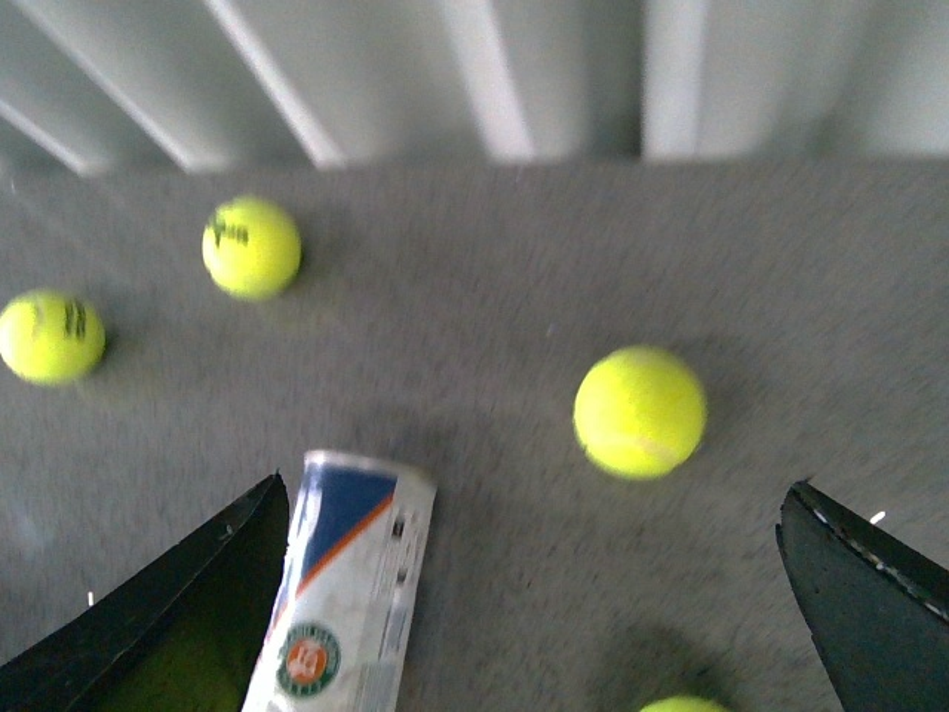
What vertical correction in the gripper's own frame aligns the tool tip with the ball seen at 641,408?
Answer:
Down: 3.7 in.
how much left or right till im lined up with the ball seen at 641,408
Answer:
Right: 2.9 in.
